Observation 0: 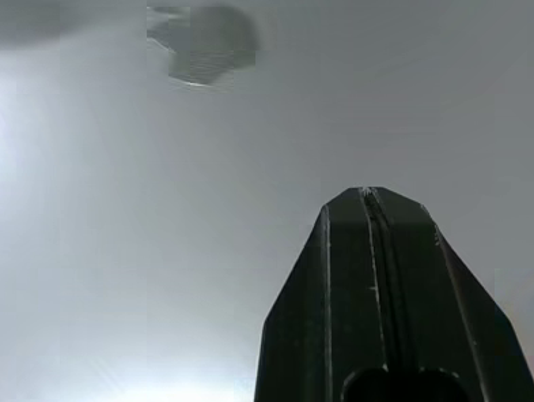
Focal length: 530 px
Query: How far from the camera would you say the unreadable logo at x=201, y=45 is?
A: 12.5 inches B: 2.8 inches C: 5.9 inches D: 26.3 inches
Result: C
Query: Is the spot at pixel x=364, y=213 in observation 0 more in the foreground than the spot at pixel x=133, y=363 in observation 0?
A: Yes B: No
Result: A
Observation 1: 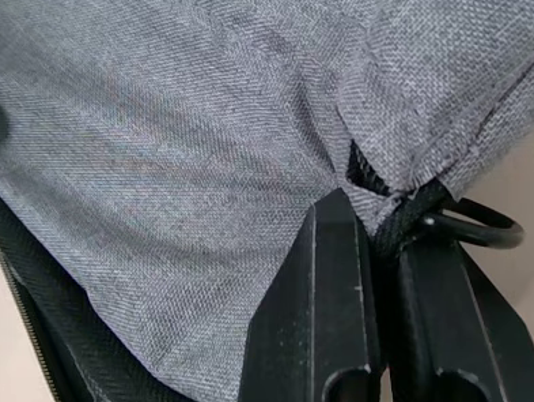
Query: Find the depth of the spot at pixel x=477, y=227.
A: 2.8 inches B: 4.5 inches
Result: A
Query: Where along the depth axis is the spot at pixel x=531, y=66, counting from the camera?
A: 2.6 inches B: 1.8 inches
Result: A
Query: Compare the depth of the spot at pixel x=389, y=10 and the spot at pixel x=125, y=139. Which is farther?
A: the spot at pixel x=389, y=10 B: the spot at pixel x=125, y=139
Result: B
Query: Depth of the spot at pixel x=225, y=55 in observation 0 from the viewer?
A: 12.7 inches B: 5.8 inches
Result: B
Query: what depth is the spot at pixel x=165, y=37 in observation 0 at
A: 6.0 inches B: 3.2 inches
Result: A
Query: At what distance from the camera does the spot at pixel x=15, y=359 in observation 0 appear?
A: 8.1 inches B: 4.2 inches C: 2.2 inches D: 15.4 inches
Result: B
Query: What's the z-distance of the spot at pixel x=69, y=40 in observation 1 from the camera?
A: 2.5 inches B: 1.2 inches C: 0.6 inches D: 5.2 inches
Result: D
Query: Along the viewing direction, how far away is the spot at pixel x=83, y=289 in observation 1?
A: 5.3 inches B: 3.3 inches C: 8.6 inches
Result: A
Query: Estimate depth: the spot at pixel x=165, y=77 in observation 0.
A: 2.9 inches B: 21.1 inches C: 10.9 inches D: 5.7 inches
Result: D
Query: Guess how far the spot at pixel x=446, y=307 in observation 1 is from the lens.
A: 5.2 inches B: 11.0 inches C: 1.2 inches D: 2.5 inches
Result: D
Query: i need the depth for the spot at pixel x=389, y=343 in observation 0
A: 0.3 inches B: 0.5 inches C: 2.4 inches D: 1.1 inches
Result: C
